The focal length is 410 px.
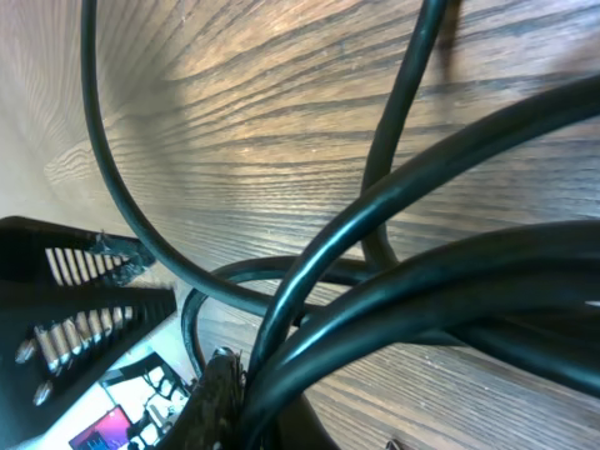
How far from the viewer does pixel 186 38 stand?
160mm

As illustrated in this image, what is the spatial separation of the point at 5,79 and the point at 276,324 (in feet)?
2.35

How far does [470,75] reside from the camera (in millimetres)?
89

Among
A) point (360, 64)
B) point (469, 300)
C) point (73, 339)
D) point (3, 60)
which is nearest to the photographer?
point (469, 300)

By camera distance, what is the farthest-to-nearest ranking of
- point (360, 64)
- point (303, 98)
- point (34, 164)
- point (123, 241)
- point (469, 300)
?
point (34, 164), point (123, 241), point (303, 98), point (360, 64), point (469, 300)

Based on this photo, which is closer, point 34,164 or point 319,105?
point 319,105

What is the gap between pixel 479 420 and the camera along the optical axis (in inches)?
5.70

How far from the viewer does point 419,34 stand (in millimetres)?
89

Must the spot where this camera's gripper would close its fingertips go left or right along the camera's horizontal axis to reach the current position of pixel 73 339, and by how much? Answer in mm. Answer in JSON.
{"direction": "left", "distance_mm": 83}

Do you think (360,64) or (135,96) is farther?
(135,96)

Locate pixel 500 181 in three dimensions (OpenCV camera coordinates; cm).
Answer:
(4.5, -1.0, 9.7)

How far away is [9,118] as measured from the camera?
0.74 m

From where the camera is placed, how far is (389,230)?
0.13m

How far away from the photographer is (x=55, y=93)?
0.37 meters

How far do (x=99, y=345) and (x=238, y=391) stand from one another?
11.9 cm

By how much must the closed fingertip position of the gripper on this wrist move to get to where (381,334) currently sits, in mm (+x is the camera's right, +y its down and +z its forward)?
(21, -19, -34)

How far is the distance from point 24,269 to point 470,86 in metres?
0.21

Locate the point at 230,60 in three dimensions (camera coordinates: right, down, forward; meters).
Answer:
(-0.026, -0.060, 0.147)

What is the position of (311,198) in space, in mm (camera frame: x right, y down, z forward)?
(4, -10, 152)

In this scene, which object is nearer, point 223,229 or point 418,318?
point 418,318

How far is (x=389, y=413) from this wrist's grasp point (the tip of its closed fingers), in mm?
119

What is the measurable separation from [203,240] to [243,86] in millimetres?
137

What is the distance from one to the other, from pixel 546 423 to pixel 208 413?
0.354 feet

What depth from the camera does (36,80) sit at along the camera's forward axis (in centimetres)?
41.3

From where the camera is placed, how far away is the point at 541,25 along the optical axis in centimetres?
7.6

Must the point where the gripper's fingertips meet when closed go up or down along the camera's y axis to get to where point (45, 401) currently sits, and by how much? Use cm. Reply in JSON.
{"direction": "down", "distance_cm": 3.5}

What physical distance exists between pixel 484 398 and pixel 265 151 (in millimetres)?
115
